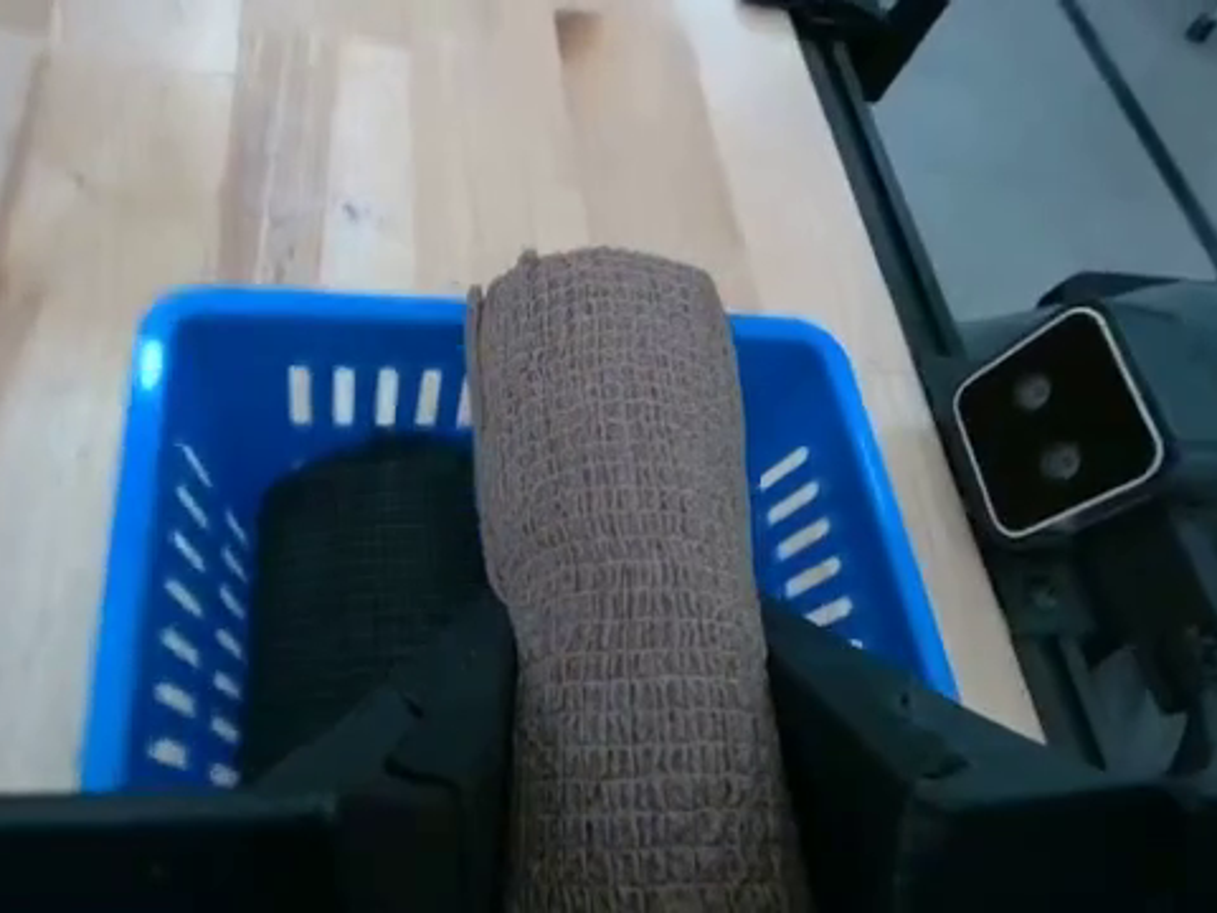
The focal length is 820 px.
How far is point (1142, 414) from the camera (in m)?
0.17
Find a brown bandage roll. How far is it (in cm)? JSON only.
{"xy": [652, 828], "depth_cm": 7.7}
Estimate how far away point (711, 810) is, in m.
0.08
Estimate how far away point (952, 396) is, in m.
0.22
